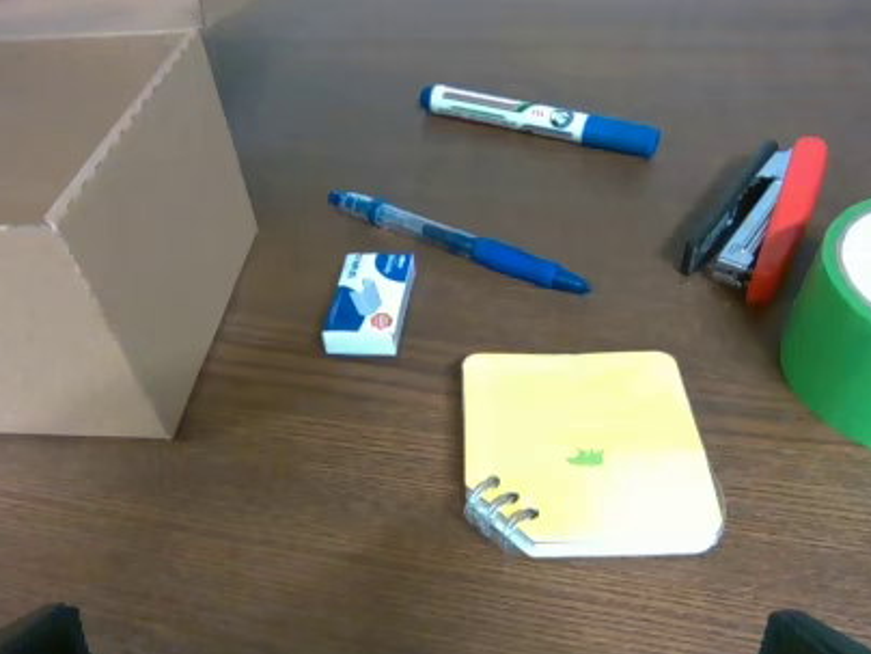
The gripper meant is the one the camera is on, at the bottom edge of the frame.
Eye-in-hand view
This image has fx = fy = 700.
Question: left or right of the jaws: the blue pen at (490, 253)
Answer: right

Question: Looking at the wrist camera feed, what's the up/down separation between the blue marker at (548, 121) and the gripper's pointing line?
Answer: 4.2 cm up

Question: Along the approach vector, what's the offset from the TCP to the small white-blue eraser box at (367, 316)?
Answer: about 20.3 cm

Question: After a 28 cm push forward along its pointing axis, is the end effector still shy of the yellow notepad? Answer yes or no.
Answer: no

Question: How much further along its pointing direction must the tool tip go to reach the level of the blue marker at (548, 121)?
Answer: about 33.7 cm

Question: How far left or right should I steer the arm to line up with the yellow notepad?
Answer: 5.4 cm to the right

Question: Determine the axial distance between the fingertips and the blue pen at (490, 253).
Answer: about 24.2 cm

